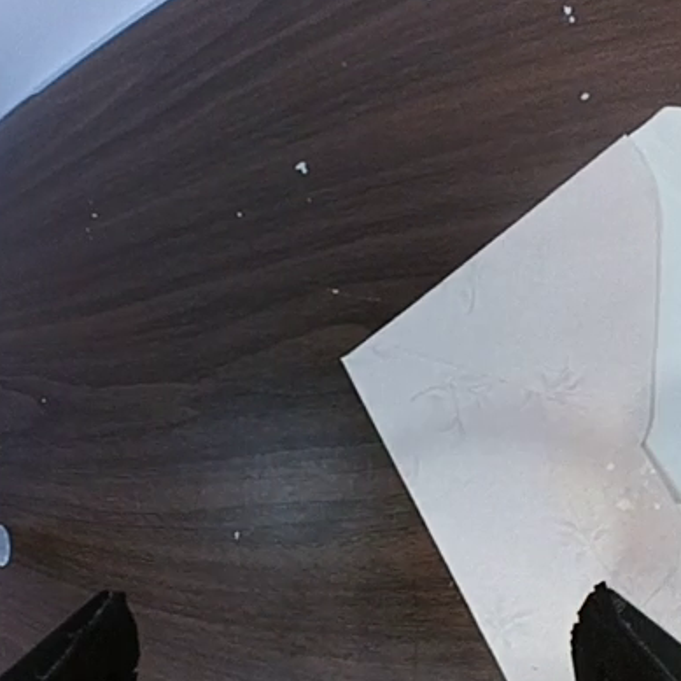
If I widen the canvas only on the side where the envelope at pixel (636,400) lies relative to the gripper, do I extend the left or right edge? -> right
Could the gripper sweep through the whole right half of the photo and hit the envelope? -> yes
